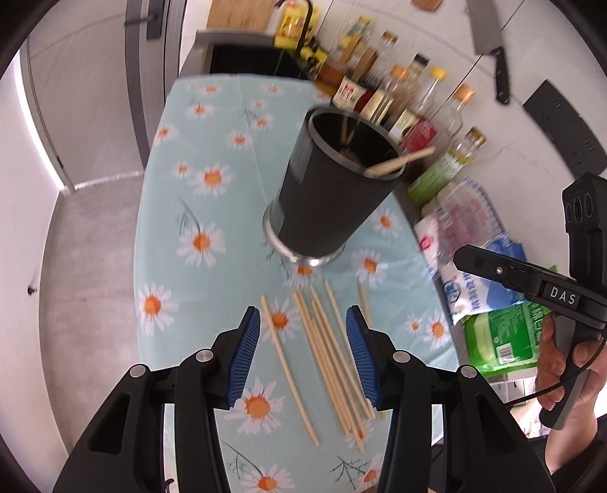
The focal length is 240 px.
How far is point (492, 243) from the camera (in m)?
0.285
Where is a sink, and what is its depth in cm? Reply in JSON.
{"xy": [250, 61], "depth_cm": 72.1}
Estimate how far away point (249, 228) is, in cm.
29.9
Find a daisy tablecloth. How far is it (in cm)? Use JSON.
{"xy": [213, 159], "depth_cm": 32.9}
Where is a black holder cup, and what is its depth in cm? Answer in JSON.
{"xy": [330, 193], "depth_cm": 19.4}
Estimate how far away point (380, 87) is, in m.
0.377
